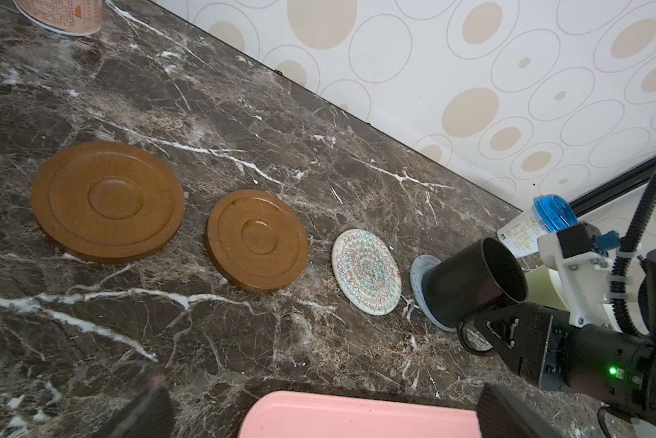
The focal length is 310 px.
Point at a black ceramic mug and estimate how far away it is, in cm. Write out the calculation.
Location: (472, 281)
Opposite edges: (444, 324), (513, 256)
Span in the image = √((513 - 444)² + (324 - 256)²) = 97 px
Actual span ≈ 12.1 cm
Distance from the camera = focal length × actual span / span in the image = 310 × 12.1 / 97 = 38.7 cm
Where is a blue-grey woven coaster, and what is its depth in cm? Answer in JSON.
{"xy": [420, 276], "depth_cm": 43.4}
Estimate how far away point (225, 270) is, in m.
0.29
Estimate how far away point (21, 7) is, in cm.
31.0
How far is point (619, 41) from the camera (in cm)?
50.4
